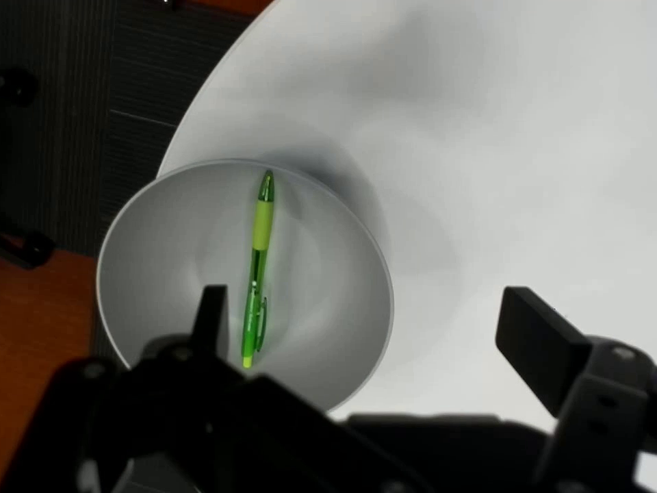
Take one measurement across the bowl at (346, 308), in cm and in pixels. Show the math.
Real span ≈ 16.9 cm
Opposite edges: (102, 243), (393, 309)
Span in pixels = √((393 − 102)² + (309 − 243)²) = 298 px
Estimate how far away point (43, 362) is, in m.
1.377
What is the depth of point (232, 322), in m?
0.362
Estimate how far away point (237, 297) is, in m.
0.356
